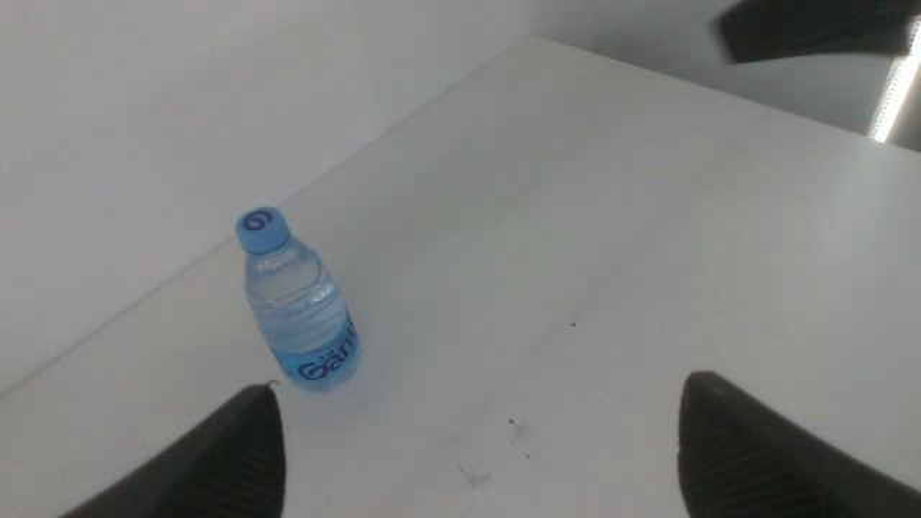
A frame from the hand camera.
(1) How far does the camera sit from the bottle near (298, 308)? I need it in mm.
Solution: 441
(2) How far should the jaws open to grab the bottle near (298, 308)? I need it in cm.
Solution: 5.7
